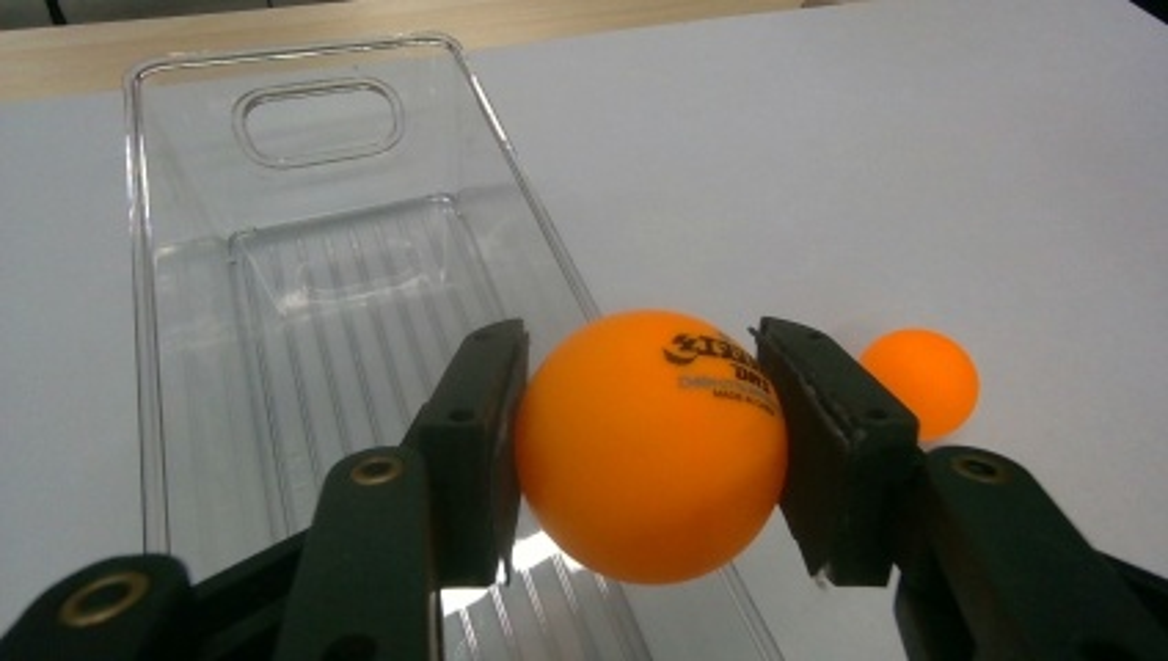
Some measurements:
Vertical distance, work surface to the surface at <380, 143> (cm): 3
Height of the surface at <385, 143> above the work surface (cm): 3
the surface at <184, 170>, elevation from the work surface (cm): 4
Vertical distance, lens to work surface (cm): 19
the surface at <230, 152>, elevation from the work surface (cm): 4
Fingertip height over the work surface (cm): 10
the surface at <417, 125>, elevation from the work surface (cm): 4
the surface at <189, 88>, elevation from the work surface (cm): 7
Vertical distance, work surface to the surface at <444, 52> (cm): 7
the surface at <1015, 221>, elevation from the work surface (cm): 0
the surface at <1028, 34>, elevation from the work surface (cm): 0
